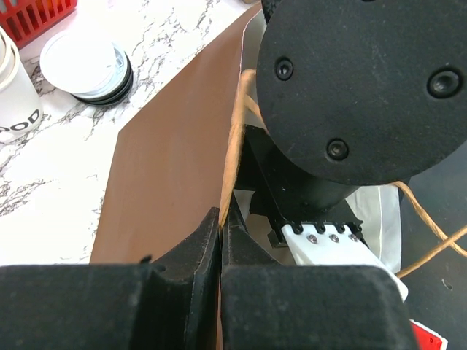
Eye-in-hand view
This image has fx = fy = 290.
Any idea how wide the lid near (76, 61) is? No need to be exact.
=> 91mm wide.
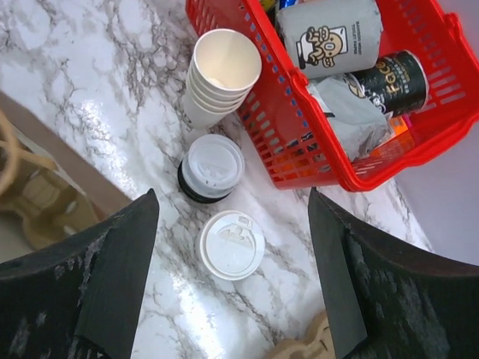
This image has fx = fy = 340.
Any idea how wide the cup near (225, 63) is? No need to be exact.
=> 87mm wide.
